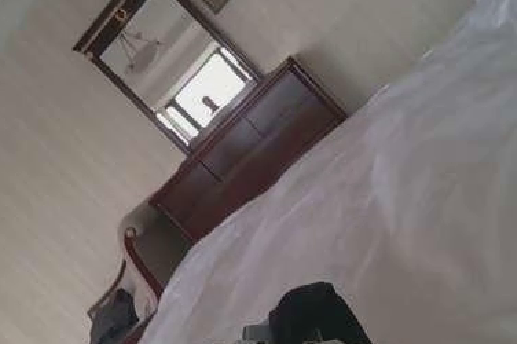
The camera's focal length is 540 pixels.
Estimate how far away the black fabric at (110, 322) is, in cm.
348.4
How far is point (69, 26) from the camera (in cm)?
339.0
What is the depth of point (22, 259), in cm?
392.8
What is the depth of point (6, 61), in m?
3.509
